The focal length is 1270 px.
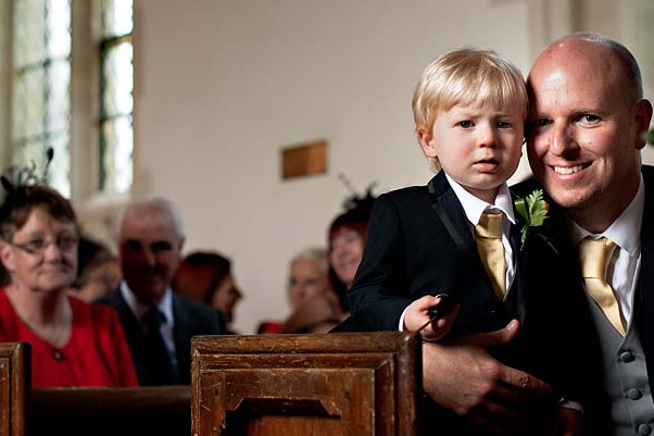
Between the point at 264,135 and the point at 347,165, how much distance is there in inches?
38.9

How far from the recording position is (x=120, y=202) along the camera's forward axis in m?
11.0

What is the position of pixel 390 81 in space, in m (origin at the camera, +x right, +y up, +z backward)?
(0.42, 0.90, -8.30)

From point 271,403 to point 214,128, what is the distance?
23.6ft

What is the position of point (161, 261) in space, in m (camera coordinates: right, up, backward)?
(-0.79, -0.21, -6.03)

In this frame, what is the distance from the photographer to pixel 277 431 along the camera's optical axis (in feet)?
8.60

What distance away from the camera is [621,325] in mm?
2896

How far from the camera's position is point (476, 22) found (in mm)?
7720

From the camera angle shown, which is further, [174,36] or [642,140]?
[174,36]

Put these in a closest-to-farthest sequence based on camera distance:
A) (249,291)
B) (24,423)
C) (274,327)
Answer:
(24,423) → (274,327) → (249,291)

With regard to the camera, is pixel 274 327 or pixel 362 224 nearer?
pixel 362 224

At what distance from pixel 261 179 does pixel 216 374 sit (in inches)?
260

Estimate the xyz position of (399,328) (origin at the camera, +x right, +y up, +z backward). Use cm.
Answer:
(15, -23, -268)

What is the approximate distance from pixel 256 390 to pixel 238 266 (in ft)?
22.4

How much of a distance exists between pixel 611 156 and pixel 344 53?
5866mm

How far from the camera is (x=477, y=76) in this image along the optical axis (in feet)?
9.36

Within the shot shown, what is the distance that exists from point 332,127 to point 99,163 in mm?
3576

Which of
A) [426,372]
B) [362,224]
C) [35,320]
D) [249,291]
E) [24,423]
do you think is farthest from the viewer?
[249,291]

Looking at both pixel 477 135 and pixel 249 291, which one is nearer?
pixel 477 135

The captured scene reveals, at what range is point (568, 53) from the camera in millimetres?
2942

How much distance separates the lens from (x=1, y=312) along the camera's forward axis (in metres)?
4.75

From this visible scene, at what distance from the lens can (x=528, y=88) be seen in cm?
300

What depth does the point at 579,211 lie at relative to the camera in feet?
9.70
